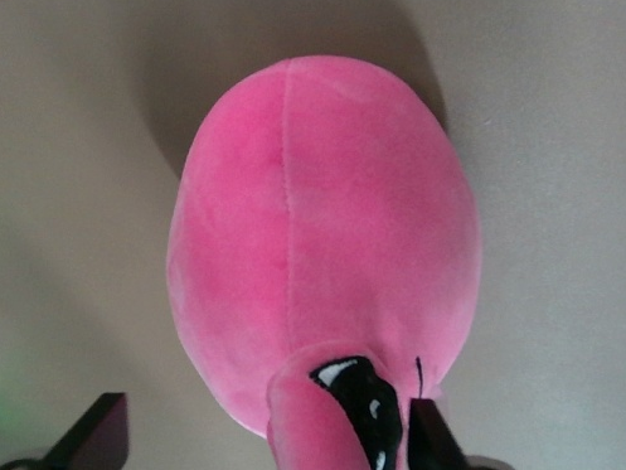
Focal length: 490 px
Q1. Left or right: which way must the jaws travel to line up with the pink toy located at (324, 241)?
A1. right

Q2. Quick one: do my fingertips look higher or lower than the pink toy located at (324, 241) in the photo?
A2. lower

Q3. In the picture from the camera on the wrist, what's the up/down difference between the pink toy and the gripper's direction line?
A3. up by 0.063 m

